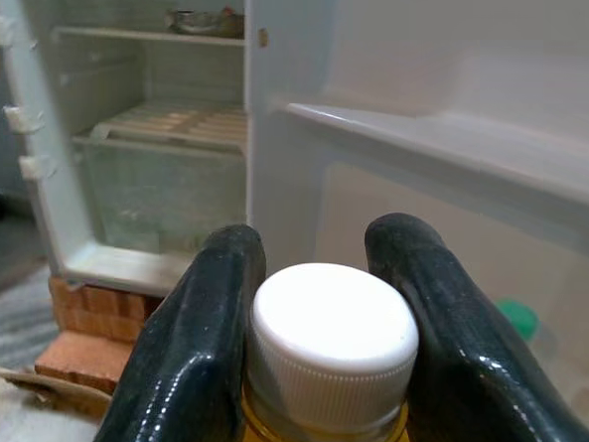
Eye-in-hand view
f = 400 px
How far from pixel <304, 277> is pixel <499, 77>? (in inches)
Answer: approx. 11.1 inches
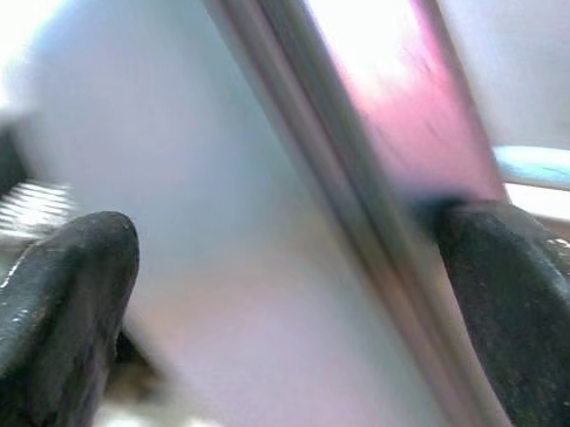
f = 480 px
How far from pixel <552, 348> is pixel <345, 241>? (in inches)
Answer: approx. 1.7 inches
